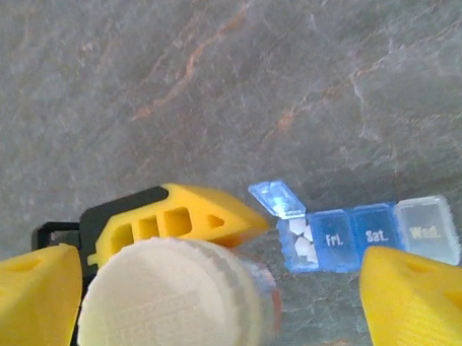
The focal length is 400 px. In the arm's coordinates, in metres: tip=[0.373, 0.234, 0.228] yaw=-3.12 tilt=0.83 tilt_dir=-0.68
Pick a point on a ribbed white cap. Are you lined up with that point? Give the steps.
Ribbed white cap: at (167, 307)
Going straight down, the gripper lands at: (222, 265)
Error right in the picture: about -0.009 m
Error up in the picture: about -0.010 m
Picture right, in the arm's axes = (cos(yaw), sin(yaw)) = (cos(-3.12), sin(-3.12)) = (-1.000, -0.022)
Picture up, in the arm's axes = (-sin(yaw), cos(yaw)) = (0.022, -1.000)
Move = error right * picture right + error up * picture up = -0.009 * (-1.000, -0.022) + (-0.010) * (0.022, -1.000) = (0.009, 0.010) m
New position = tip + move = (0.373, 0.234) + (0.009, 0.010) = (0.382, 0.244) m
Length of the move = sqrt(0.009^2 + 0.010^2) = 0.013 m
Lined up (within 0.02 m)? 0.013 < 0.02, so yes
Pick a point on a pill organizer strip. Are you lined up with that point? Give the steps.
Pill organizer strip: at (353, 235)
Going straight down, the gripper lands at: (222, 265)
Error right in the picture: about -0.039 m, ignoring height (the point only appears right of the landing spot because of the viewpoint)
Error up in the picture: about -0.035 m, ignoring height (the point only appears above the landing spot because of the viewpoint)
Picture right, in the arm's axes = (cos(yaw), sin(yaw)) = (cos(-3.12), sin(-3.12)) = (-1.000, -0.022)
Picture up, in the arm's axes = (-sin(yaw), cos(yaw)) = (0.022, -1.000)
Move = error right * picture right + error up * picture up = -0.039 * (-1.000, -0.022) + (-0.035) * (0.022, -1.000) = (0.038, 0.036) m
New position = tip + move = (0.373, 0.234) + (0.038, 0.036) = (0.411, 0.270) m
Length of the move = sqrt(0.038^2 + 0.036^2) = 0.052 m
Lined up (within 0.02 m)? 0.052 >= 0.02, so no
